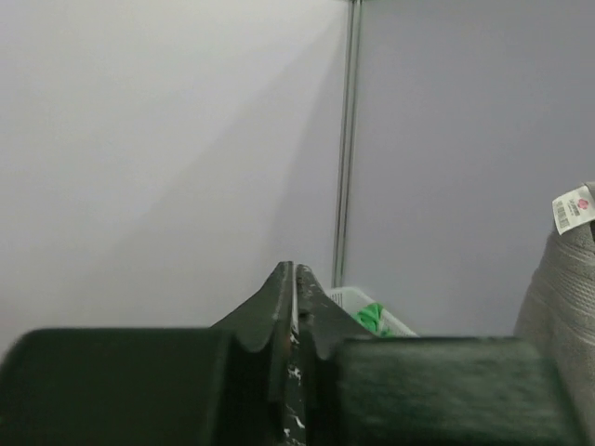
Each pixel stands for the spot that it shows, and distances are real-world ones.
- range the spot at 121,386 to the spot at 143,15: 76 centimetres
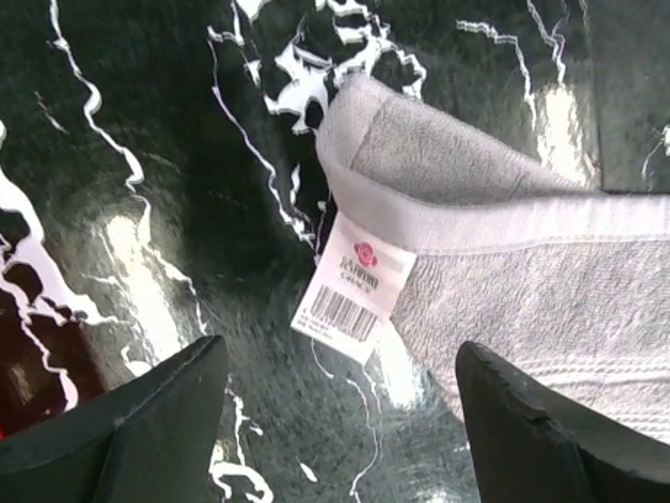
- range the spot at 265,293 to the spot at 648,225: 14 centimetres
